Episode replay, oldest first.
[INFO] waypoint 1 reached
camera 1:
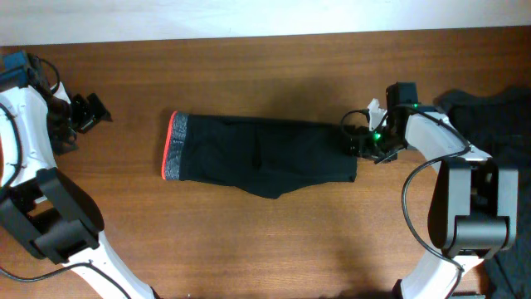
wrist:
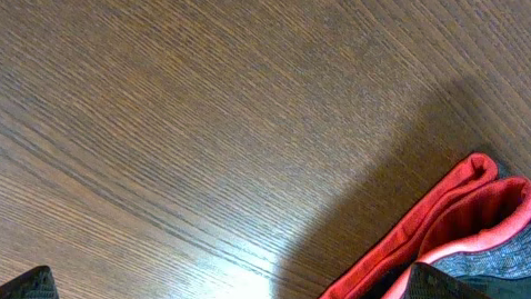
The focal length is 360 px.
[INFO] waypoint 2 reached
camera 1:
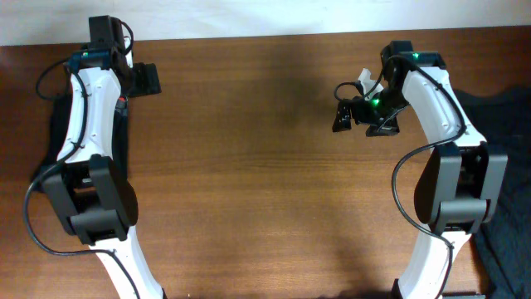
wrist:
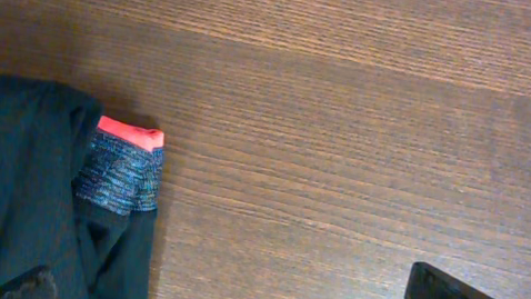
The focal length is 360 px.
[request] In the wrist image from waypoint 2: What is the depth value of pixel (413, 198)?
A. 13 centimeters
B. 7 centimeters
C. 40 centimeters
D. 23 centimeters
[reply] D
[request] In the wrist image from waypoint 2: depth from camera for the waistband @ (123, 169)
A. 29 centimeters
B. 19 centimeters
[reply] B
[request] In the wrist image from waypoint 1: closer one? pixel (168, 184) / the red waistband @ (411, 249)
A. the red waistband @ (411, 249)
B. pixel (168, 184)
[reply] B
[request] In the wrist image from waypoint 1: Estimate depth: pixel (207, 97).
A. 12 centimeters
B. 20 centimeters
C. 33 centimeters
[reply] B
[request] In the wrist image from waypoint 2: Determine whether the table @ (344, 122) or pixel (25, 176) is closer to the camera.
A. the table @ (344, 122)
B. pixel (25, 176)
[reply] B
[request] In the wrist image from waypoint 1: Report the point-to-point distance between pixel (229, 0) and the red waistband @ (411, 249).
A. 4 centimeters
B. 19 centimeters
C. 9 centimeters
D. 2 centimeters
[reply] B
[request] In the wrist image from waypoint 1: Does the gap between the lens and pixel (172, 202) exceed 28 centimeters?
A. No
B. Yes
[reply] A
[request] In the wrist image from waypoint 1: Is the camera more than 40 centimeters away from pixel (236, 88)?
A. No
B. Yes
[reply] A
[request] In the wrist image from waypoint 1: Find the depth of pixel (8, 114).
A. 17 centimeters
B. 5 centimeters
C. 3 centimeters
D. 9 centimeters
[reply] A
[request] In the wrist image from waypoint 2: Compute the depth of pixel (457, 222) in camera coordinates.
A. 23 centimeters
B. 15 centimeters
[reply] A
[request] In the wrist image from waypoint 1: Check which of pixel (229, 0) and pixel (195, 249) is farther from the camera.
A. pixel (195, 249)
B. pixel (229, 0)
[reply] A
